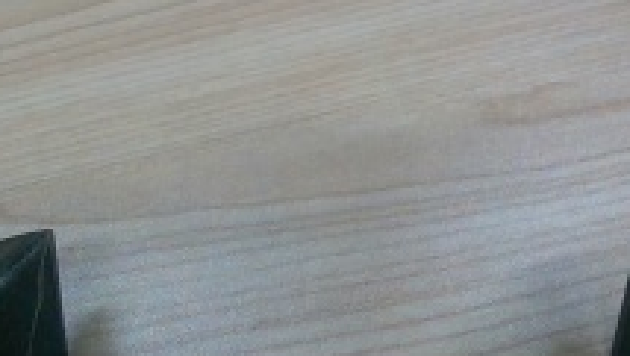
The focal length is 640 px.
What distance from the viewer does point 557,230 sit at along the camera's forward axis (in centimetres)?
11.4

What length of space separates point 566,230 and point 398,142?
0.110 ft

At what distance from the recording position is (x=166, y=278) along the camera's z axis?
0.106 metres

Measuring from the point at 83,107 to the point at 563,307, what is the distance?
95 millimetres

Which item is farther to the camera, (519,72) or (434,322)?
(519,72)

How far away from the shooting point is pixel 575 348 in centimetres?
10.3

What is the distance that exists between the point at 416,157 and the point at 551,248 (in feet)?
0.094

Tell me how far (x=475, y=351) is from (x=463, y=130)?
0.043 metres

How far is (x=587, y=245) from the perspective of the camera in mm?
112

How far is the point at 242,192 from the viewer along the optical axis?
0.378 ft

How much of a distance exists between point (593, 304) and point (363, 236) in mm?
40

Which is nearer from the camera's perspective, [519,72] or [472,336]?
[472,336]

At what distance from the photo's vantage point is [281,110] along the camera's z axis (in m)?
0.125

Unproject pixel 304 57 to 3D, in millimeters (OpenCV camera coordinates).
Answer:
(-2, -24, 132)

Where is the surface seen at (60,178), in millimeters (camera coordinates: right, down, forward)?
(-47, 0, 115)

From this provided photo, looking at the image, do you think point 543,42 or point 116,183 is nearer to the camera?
point 116,183

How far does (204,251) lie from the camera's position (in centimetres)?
10.9

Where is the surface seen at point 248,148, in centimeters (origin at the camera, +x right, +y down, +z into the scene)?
(-1.3, -0.5, 12.0)

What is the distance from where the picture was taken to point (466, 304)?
0.348 ft

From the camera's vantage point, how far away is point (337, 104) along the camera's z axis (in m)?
0.126
